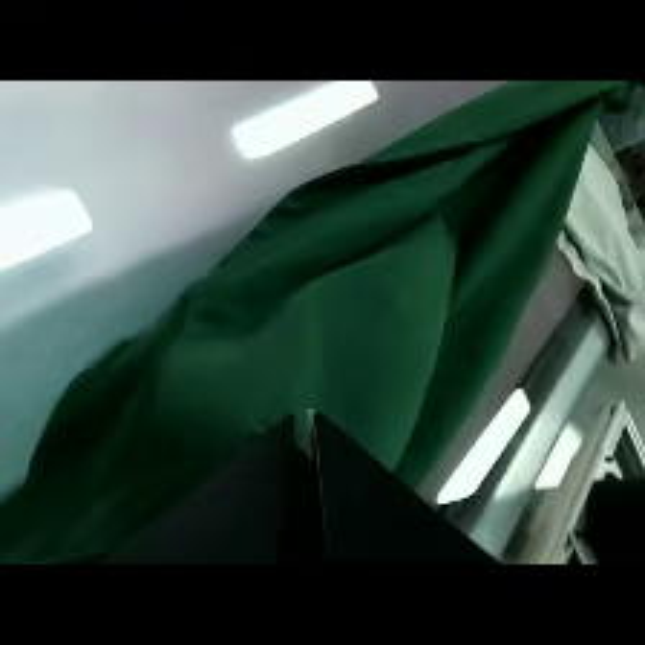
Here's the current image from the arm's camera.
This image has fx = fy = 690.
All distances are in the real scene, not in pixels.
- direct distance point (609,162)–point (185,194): 0.743m.
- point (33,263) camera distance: 0.431m.
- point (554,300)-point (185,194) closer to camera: Point (185,194).
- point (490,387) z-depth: 0.762m.
